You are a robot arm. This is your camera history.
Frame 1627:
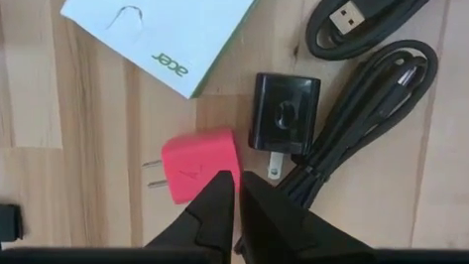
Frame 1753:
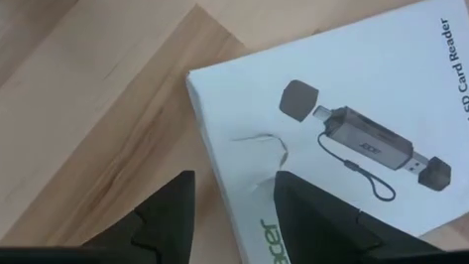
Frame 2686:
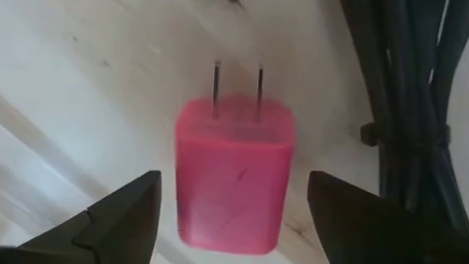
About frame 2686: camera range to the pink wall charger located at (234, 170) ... 4 inches
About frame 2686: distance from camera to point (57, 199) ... 5 inches
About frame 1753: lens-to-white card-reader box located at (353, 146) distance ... 5 inches
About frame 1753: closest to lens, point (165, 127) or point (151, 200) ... point (151, 200)
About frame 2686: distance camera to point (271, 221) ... 4 inches
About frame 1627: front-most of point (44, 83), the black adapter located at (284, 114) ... the black adapter located at (284, 114)
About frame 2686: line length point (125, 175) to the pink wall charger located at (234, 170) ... 2 inches
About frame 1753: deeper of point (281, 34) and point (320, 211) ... point (281, 34)
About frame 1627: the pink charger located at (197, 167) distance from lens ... 7 inches
